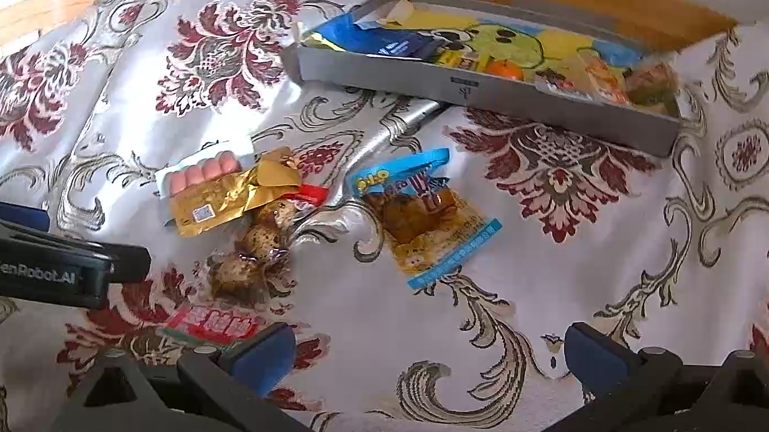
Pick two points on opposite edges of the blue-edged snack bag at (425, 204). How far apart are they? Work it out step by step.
True span ≈ 8.3 cm
Edges: (398, 159), (460, 263)
Span in the image = √((460 − 398)² + (263 − 159)²) = 121 px
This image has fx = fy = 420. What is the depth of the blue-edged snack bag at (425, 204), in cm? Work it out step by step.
Depth = focal length × true span / span in the image = 420 × 8.3 / 121 = 28.8 cm
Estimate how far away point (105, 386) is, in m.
0.060
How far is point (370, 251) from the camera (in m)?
0.276
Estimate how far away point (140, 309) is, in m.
0.207
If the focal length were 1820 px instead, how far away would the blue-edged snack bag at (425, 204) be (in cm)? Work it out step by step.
Depth = focal length × true span / span in the image = 1820 × 8.3 / 121 = 124.8 cm
